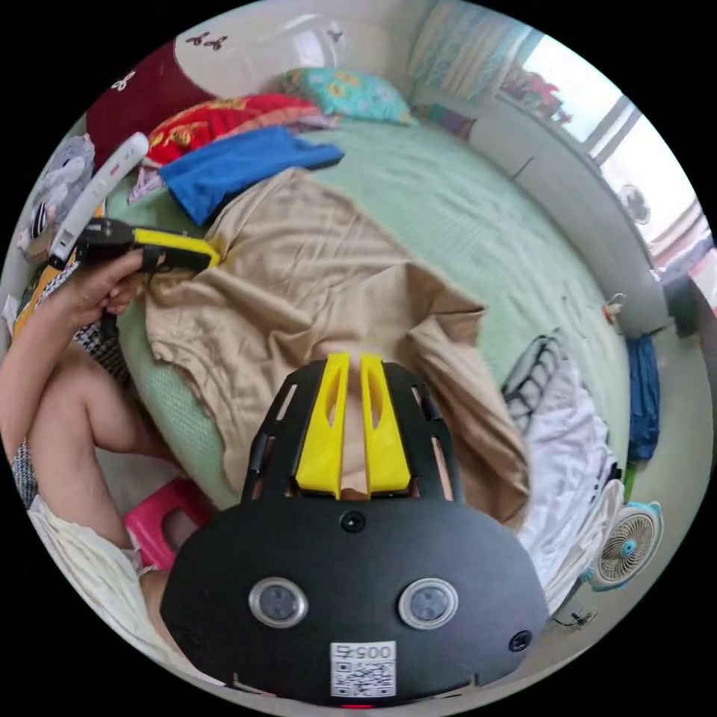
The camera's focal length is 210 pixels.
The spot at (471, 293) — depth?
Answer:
approximately 246 millimeters
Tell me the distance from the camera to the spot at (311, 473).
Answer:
approximately 61 millimeters
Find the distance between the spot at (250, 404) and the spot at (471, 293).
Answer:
approximately 285 millimeters
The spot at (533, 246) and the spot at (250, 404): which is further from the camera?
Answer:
the spot at (533, 246)
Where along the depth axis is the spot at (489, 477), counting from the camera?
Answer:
approximately 154 millimeters
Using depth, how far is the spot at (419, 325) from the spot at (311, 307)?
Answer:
approximately 105 millimeters
